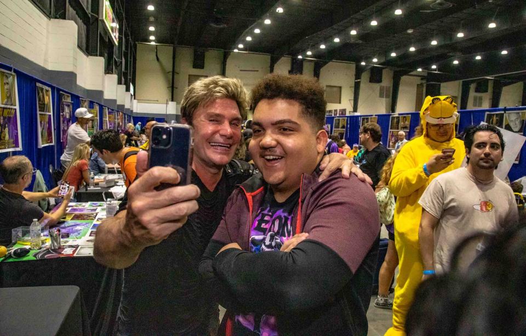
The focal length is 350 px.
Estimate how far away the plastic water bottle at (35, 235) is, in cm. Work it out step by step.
Edges: (35, 218), (36, 249)
True size ≈ 26.7 cm
Size in pixels = √((36 - 35)² + (249 - 218)²) = 31 px
Depth = focal length × true size / size in pixels = 350 × 26.7 / 31 = 301.5 cm
